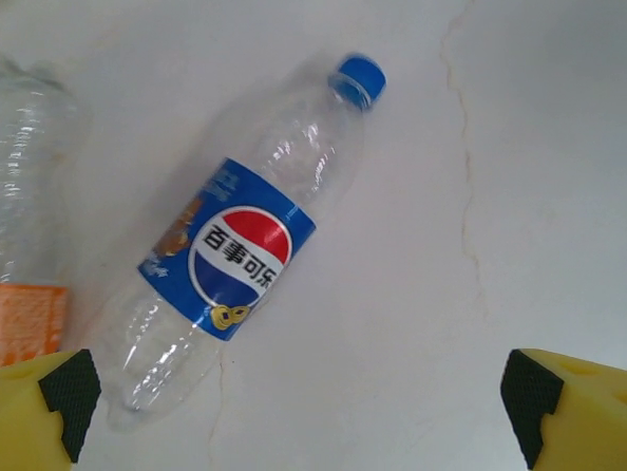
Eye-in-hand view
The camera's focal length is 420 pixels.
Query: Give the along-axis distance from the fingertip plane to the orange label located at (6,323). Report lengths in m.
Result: Approx. 0.086 m.
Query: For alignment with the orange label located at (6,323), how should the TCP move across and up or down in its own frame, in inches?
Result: Move 5.5 in to the left and 2.4 in down.
